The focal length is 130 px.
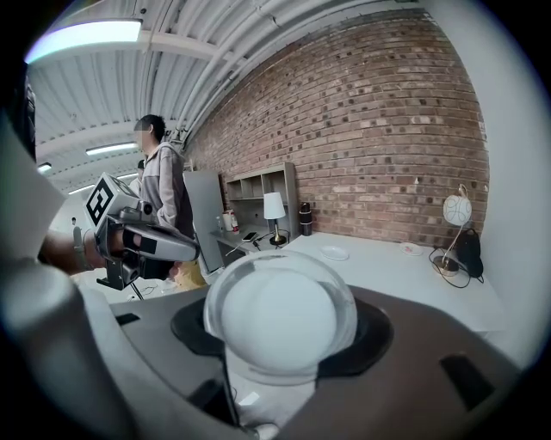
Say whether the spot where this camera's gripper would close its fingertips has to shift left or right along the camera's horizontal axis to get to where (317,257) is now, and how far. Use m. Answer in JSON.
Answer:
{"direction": "right", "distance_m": 0.230}

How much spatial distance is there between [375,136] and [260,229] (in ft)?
4.03

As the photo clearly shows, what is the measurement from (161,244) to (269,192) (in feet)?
3.64

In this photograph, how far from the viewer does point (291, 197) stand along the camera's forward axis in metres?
1.03

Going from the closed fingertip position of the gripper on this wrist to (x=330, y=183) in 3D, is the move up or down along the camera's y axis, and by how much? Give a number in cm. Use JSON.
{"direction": "up", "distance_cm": 30.5}

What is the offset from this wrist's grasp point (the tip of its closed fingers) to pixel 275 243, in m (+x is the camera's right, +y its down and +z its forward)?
(-0.009, 0.137, 0.852)

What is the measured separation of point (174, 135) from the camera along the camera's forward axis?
6.566 ft

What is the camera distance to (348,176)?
31.24 inches

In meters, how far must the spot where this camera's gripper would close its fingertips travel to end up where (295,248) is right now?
0.76

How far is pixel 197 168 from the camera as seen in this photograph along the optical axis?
97.78 inches

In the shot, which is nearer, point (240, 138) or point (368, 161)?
point (368, 161)

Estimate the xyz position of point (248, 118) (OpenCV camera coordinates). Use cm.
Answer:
(-32.7, -110.4, 120.8)

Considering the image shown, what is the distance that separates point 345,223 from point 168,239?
98.3cm

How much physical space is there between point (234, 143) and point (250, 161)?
1.331 ft

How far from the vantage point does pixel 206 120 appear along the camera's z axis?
1826 millimetres

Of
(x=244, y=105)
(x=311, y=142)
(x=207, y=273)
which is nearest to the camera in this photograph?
(x=311, y=142)

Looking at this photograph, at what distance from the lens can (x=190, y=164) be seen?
2.55 meters

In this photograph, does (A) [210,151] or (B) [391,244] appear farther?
(A) [210,151]

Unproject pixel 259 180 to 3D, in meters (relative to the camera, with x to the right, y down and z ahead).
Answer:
(-0.192, -0.388, 1.312)

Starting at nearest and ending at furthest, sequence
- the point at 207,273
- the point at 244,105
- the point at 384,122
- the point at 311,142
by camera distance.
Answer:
the point at 384,122 → the point at 311,142 → the point at 244,105 → the point at 207,273

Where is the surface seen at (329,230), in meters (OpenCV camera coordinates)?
(0.406, 0.100, 0.989)

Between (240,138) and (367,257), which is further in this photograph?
(240,138)

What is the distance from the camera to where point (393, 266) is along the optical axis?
50.1cm

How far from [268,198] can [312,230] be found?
1.585 feet

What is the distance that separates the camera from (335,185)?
2.845ft

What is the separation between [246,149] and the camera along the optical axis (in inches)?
53.05

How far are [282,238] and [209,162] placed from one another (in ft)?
6.44
